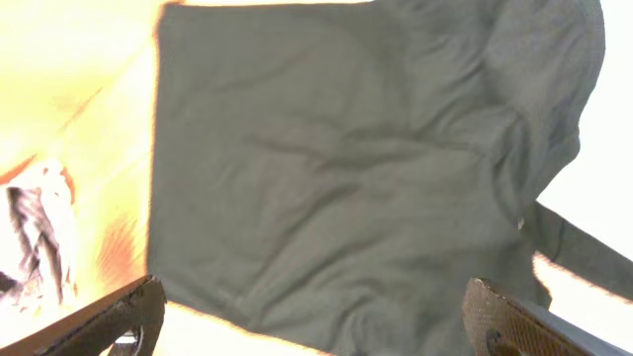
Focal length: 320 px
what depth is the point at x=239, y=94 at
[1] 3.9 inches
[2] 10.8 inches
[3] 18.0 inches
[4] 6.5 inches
3
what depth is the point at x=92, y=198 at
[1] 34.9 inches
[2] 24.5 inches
2
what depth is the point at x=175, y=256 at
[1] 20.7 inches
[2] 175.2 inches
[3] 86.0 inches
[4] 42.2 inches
1
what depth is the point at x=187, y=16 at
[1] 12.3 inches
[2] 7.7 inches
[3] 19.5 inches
3
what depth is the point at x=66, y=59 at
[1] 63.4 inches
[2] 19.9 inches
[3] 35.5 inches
2
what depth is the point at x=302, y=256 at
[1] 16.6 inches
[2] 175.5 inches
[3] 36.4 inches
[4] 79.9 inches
1
